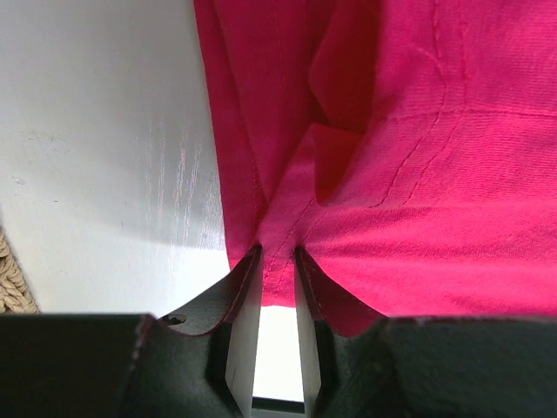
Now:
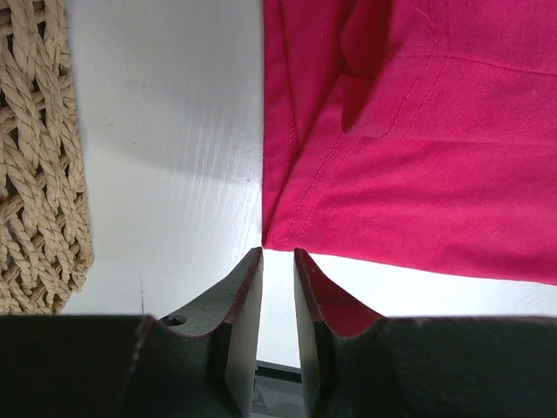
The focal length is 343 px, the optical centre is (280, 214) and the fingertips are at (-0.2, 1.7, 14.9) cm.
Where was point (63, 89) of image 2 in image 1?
out of view
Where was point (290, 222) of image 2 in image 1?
[264, 274]
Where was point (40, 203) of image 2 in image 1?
out of view
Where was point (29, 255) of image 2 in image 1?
out of view
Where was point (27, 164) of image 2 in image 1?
out of view
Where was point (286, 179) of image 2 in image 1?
[254, 233]
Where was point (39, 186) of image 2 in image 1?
out of view
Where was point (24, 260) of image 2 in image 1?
out of view
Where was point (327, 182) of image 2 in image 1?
[305, 236]
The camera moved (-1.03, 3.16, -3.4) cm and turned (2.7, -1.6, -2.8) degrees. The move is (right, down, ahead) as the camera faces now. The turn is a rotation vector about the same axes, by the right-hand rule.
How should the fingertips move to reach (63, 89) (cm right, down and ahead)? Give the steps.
Same point in image 1: out of view, so can't triangulate
Estimated depth ≈ 13.7 cm
Right of the camera ≈ -8.8 cm
Down from the camera ≈ -5.1 cm
Offset = (right, down, depth) − fingertips = (-8.8, -5.1, 13.7) − (-0.2, 1.7, 14.9) = (-8.6, -6.8, -1.2) cm
Between the fingers? no
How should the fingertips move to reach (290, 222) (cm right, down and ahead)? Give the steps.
Same point in image 1: (264, 274)
Lens distortion: small
Corrected for the turn = (264, 274) rotated by (-2.7, 1.6, 2.8) degrees = (270, 290)
Disparity in y = 290 − 222 = 68 px
Pixels from centre = 290 − 214 = 76 px
Depth = (focal length × move down − pixels from centre × move ahead) ÷ disparity = (343 × 3.16 − 76 × (-3.4)) ÷ 68 = (1083.88 − (-258.4)) ÷ 68 = 1342.28 ÷ 68 = 19.7 cm
Right of the camera = (x − centre x) × depth ÷ focal length = (290 − 280) × 19.7 ÷ 343 = 0.6 cm
Down from the camera = (y − centre y) × depth ÷ focal length = (222 − 214) × 19.7 ÷ 343 = 0.5 cm
Offset = (right, down, depth) − fingertips = (0.6, 0.5, 19.7) − (-0.2, 1.7, 14.9) = (0.8, -1.2, 4.8) cm
Between the fingers? no
